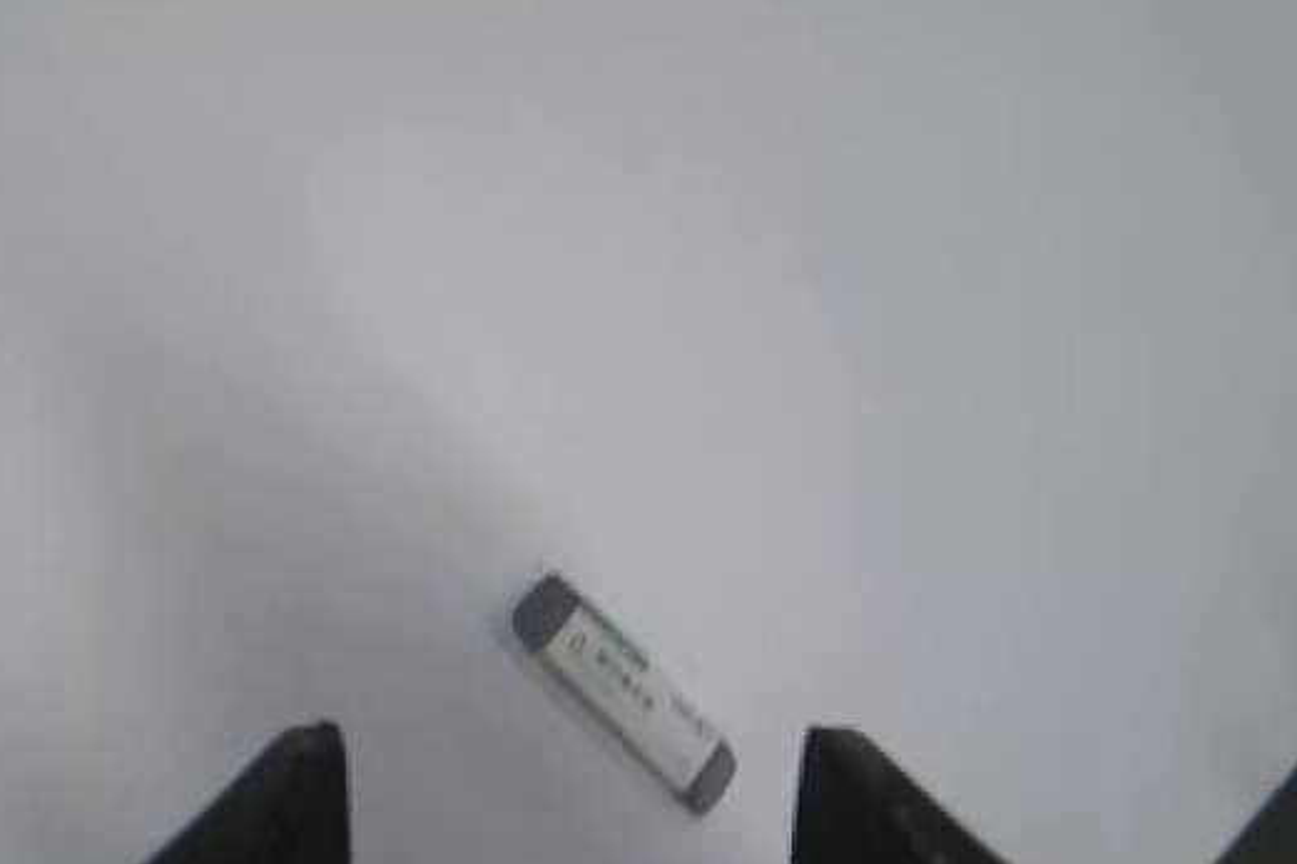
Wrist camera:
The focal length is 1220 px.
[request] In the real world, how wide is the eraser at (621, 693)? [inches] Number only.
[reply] 0.7
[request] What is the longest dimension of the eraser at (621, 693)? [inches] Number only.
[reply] 2.6
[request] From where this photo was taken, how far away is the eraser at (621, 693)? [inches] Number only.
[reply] 10.6
